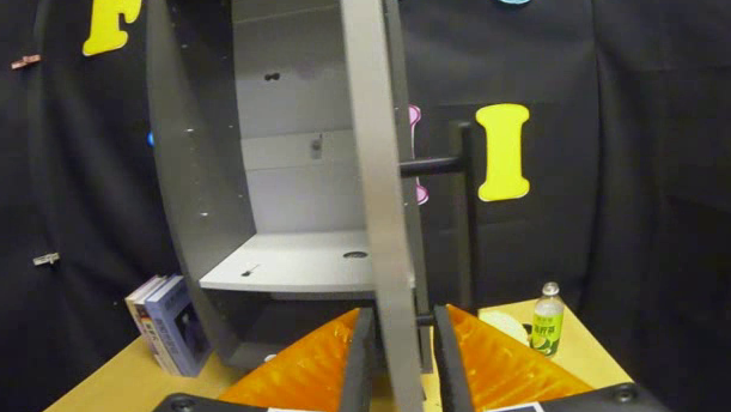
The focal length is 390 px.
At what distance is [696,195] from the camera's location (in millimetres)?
733

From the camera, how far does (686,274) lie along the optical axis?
0.793 m

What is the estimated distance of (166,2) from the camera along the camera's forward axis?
1.675 feet

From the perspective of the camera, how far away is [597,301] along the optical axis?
3.971ft

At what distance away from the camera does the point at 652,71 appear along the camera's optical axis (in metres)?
0.805

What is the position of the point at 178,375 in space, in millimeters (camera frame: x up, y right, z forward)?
(-471, -436, 764)

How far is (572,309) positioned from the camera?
1.281m

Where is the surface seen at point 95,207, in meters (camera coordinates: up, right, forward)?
(-0.049, -0.866, 1.046)

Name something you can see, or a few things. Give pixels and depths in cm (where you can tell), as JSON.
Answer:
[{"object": "dark bar handle", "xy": [465, 208]}, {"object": "pale shelf", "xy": [296, 262], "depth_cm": 69.8}, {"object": "shoe cabinet", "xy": [200, 152], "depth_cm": 65.8}, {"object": "yellow tabletop", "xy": [104, 404]}, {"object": "small bottle", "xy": [547, 320], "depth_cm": 73.4}, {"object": "cabinet door", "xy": [365, 92]}]

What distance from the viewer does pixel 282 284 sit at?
23.95 inches

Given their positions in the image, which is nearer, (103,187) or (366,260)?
(366,260)

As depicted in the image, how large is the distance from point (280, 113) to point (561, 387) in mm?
813

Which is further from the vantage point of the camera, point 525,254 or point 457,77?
point 525,254

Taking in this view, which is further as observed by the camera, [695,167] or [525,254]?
[525,254]

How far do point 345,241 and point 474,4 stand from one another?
84.4 centimetres

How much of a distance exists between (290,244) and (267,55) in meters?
0.464

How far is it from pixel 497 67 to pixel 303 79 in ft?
1.950

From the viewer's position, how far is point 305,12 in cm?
74.0
